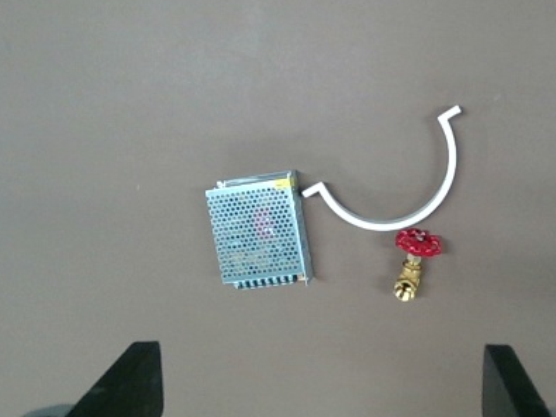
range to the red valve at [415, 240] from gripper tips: 44cm
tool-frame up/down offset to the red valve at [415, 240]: down by 5cm
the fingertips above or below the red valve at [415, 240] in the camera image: below
